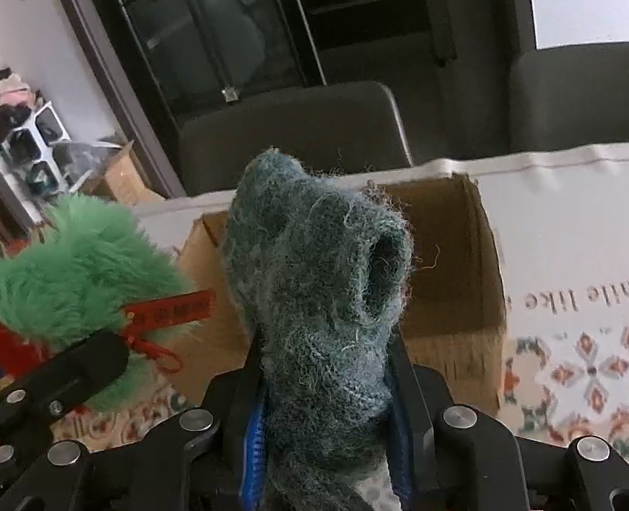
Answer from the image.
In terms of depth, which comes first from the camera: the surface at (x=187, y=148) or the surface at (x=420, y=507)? the surface at (x=420, y=507)
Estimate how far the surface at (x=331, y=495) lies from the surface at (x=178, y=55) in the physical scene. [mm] 1715 mm
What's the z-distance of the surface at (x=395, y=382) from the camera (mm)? 93 mm
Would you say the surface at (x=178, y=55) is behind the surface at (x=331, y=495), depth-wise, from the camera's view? yes
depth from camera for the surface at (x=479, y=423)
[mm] 77 mm
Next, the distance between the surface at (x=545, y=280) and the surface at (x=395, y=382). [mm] 375 mm
